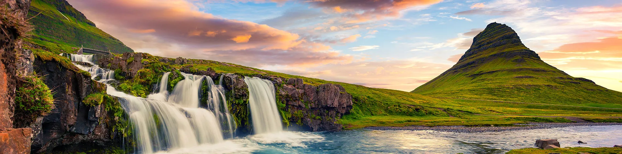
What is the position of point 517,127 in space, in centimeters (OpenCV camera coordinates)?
(5523, 1343, 7325)

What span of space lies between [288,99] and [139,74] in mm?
28598

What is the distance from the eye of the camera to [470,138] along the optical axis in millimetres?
52594

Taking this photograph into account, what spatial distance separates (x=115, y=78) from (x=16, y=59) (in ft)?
133

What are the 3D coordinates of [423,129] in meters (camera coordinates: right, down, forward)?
(28.25, 13.13, 68.94)

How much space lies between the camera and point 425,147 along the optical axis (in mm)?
42750

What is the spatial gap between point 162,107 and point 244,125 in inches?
725

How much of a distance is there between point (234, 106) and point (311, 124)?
20.6 metres

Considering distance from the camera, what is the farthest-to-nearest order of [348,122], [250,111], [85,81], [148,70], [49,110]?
[348,122]
[250,111]
[148,70]
[85,81]
[49,110]

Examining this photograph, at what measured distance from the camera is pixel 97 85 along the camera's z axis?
2762cm

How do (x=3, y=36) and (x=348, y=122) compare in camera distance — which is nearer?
(x=3, y=36)

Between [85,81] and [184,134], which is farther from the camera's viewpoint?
[184,134]

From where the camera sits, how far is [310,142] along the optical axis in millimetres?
47031

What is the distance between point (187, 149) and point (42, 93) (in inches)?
852

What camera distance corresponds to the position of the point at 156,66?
4575 cm

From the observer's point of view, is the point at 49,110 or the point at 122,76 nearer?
the point at 49,110

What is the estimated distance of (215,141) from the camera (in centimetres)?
4022

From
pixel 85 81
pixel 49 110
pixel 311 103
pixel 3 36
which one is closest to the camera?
pixel 3 36

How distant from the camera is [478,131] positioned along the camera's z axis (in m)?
64.9

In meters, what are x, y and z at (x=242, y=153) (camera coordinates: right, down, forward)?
(-8.94, 9.97, 35.72)

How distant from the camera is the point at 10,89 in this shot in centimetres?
1100

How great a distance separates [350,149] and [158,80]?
107 feet

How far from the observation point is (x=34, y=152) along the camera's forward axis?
21797 millimetres
